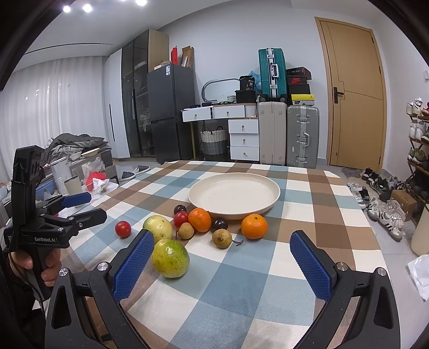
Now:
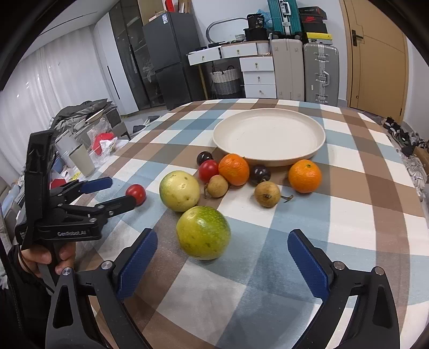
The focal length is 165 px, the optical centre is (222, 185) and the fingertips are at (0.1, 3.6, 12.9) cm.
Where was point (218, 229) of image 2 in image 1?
[179, 254]
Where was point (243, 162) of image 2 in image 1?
[206, 214]
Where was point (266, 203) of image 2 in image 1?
[220, 244]
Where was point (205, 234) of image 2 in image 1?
[169, 255]
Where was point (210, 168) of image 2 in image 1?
[182, 217]
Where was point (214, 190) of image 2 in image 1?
[182, 233]
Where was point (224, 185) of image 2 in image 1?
[190, 230]
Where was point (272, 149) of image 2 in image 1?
[234, 206]
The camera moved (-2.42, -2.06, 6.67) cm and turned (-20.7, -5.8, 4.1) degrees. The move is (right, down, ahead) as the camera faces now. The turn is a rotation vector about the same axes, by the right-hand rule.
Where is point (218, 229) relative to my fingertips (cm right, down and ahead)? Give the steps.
In image 1: (179, 254)
Lens distortion: too large to triangulate
Estimated depth ≈ 13.1 cm
Right of the camera = (x - centre x) * depth / focal length = (218 - 222) * 13.1 / 165 = -0.3 cm
Down from the camera = (y - centre y) * depth / focal length = (229 - 185) * 13.1 / 165 = 3.5 cm
From the fingertips = (right, down, depth) - fingertips = (-0.3, 3.5, 13.1) - (0.1, 3.6, 12.9) = (-0.4, -0.1, 0.2) cm
Between the fingers? yes
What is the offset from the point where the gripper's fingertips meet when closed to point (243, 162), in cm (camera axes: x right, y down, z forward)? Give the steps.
In image 1: (206, 214)
Lens distortion: small
Without the rotation = (206, 214) rotated by (20.7, 5.8, -4.1) degrees = (223, 154)
Disparity in x = 223 - 243 = -20 px
Pixels from centre = 223 - 222 = 1 px
Depth = (focal length * move right - pixels from centre * move ahead) / disparity = (165 * (-2.42) - 1 * 6.67) / (-20) = (-399.3 - 6.67) / (-20) = -405.97 / (-20) = 20.3 cm
Right of the camera = (x - centre x) * depth / focal length = (243 - 222) * 20.3 / 165 = 2.6 cm
Down from the camera = (y - centre y) * depth / focal length = (162 - 185) * 20.3 / 165 = -2.8 cm
From the fingertips = (right, down, depth) - fingertips = (2.6, -2.8, 20.3) - (0.1, 3.6, 12.9) = (2.5, -6.4, 7.4) cm
Between the fingers? no
